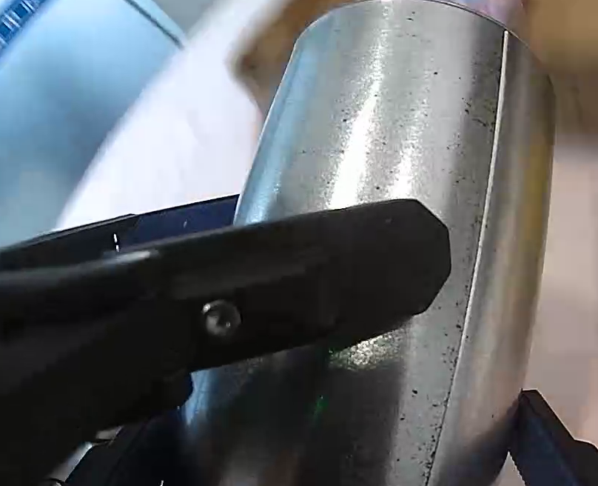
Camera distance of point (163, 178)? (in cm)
50.9 cm
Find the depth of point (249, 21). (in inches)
25.2 in
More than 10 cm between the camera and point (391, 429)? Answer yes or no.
no
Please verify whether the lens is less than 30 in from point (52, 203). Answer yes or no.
no
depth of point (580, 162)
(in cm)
20.5 cm
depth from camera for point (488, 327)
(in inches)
3.4 in
